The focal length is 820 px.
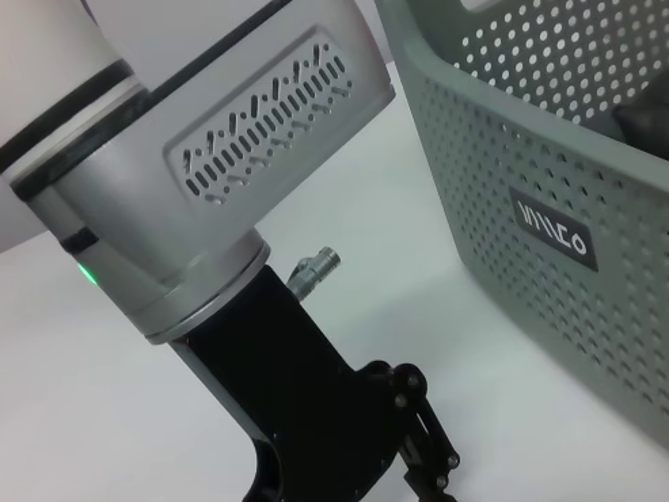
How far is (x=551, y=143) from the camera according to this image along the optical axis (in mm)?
288

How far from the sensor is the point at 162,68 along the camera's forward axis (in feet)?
2.589

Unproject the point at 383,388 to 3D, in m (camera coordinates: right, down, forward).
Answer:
(0.018, 0.050, 0.297)

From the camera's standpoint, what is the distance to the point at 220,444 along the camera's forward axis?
1.476 ft

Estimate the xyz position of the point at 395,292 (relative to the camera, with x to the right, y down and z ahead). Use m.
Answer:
(0.038, 0.025, 0.504)

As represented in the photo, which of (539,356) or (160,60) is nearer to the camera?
(539,356)

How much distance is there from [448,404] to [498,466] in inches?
1.92

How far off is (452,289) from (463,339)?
46 millimetres

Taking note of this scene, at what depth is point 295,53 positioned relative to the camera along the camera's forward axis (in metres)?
0.253

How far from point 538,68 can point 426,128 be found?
0.119 metres

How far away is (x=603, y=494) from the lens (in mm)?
343

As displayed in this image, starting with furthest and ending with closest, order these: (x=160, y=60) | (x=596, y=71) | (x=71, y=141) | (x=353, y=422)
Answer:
(x=160, y=60)
(x=596, y=71)
(x=353, y=422)
(x=71, y=141)

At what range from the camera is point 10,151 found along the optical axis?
239 mm

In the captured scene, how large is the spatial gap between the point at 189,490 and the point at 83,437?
0.331ft

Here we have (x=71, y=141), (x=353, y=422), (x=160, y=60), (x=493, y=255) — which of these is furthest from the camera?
(x=160, y=60)

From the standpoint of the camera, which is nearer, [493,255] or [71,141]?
[71,141]

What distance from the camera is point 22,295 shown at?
673mm

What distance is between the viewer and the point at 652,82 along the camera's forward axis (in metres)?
0.503

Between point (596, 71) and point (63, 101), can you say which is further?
point (596, 71)

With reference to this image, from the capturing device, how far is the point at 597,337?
0.342 m

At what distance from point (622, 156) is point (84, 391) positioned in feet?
1.289

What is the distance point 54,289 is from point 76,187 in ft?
1.483

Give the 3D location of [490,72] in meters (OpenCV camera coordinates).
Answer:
(0.093, -0.106, 0.493)
